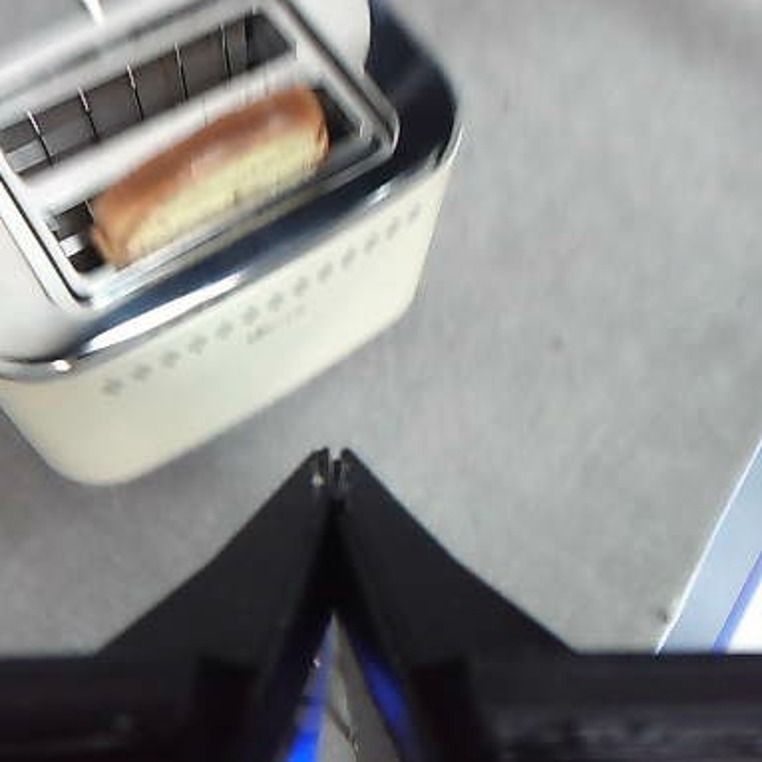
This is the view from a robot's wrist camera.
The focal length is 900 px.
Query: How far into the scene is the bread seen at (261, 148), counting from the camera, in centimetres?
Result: 36.4 cm from the camera.
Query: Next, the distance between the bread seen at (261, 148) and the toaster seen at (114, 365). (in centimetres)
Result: approx 10.7 cm
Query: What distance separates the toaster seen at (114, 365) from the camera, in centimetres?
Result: The toaster seen at (114, 365) sits about 37.1 cm away.
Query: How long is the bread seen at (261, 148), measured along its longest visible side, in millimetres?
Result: 103 mm or so.
